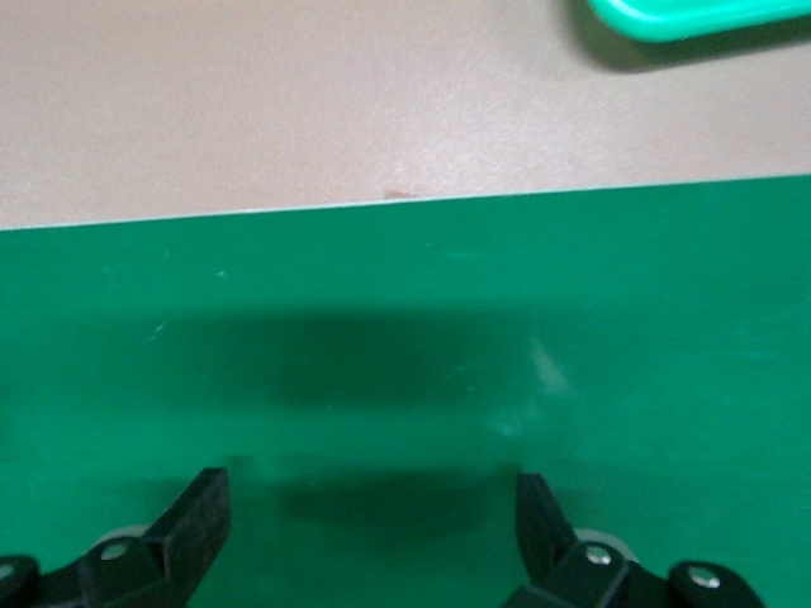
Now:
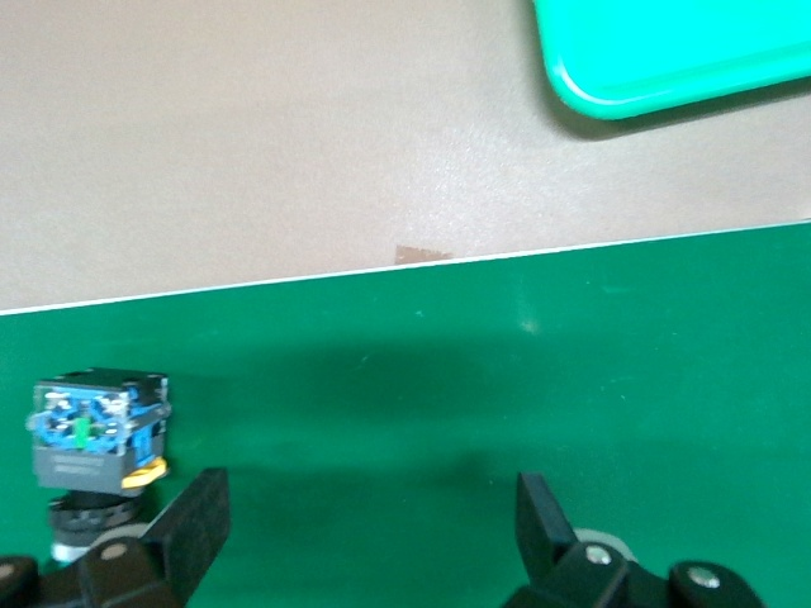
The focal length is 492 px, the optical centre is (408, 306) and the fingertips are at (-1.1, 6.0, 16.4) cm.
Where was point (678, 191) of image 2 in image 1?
[722, 140]
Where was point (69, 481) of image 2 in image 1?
out of view
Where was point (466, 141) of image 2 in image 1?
[474, 66]
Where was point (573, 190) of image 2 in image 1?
[598, 132]
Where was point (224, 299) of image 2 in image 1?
[172, 237]
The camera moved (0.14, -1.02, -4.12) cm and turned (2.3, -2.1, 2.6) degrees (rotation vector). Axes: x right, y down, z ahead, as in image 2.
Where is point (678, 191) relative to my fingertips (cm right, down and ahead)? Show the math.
Same point in image 1: (722, 140)
Lens distortion: small
Without the rotation = (722, 140) rotated by (-2.3, 2.1, -2.6) degrees = (736, 143)
Shift in x = 736 - 678 = 58 px
Pixels from centre = 736 - 408 = 328 px
Depth = (focal length * move right - pixels from centre * move ahead) / shift = (492 * 0.14 - 328 * (-4.12)) / 58 = (68.88 - (-1351.36)) / 58 = 1420.24 / 58 = 24.5 cm
Right of the camera ~ 13.6 cm
Down from the camera ~ -5.8 cm
From the fingertips = (right, down, depth) - fingertips = (13.6, -5.8, 24.5) - (-1.1, 6.0, 16.4) = (14.7, -11.8, 8.1) cm
Between the fingers? no
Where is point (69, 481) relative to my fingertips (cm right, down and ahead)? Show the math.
Same point in image 1: out of view, so can't triangulate
Depth by eye ~ 17.7 cm
Right of the camera ~ -12.4 cm
Down from the camera ~ 6.4 cm
From the fingertips = (right, down, depth) - fingertips = (-12.4, 6.4, 17.7) - (-1.1, 6.0, 16.4) = (-11.3, 0.4, 1.3) cm
Between the fingers? no
